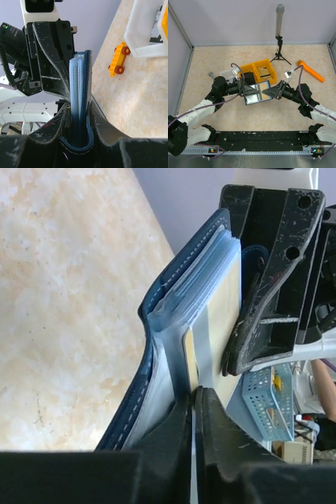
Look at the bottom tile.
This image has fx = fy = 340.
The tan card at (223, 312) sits 14.7 cm from the camera.
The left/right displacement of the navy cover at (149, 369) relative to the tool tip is 1.5 cm left.
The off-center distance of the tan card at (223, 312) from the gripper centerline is 1.1 cm right.
